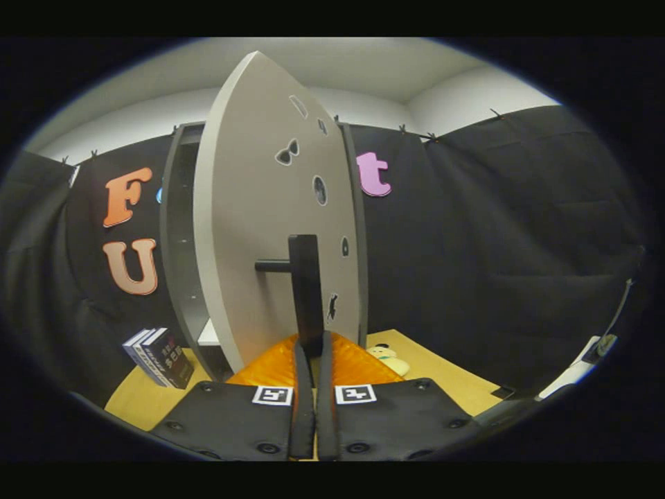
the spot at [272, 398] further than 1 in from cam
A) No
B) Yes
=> B
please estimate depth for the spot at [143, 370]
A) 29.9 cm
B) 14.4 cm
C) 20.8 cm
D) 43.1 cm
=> D
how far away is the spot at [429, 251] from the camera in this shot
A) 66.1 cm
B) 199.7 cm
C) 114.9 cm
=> C
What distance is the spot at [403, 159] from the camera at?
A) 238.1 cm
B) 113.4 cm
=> B
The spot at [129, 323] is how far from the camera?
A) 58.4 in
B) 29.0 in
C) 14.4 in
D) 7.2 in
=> B
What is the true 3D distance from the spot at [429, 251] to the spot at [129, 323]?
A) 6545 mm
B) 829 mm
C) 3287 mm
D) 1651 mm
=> D
